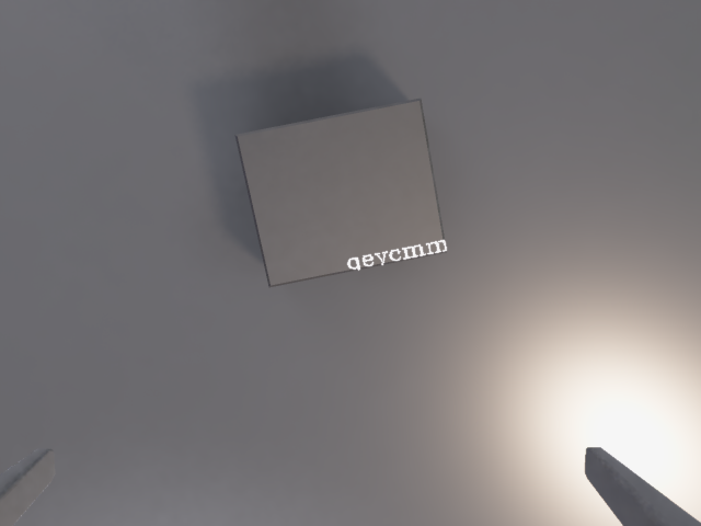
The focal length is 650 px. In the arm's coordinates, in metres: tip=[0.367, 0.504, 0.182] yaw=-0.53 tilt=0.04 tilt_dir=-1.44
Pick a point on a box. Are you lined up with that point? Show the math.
Box: pixel (343, 192)
Where the gripper would land: (322, 305)
Error right in the image ≈ 0.007 m
Error up in the image ≈ 0.045 m
Image right, in the arm's axes = (cos(yaw), sin(yaw)) = (cos(-0.53), sin(-0.53)) = (0.863, -0.506)
Image up, in the arm's axes = (-sin(yaw), cos(yaw)) = (0.506, 0.863)
Move = error right * image right + error up * image up = 0.007 * (0.863, -0.506) + 0.045 * (0.506, 0.863) = (0.029, 0.035) m
New position = tip + move = (0.367, 0.504) + (0.029, 0.035) = (0.396, 0.539) m
Length of the move = sqrt(0.029^2 + 0.035^2) = 0.045 m
Lined up (within 0.02 m)? 0.045 >= 0.02, so no
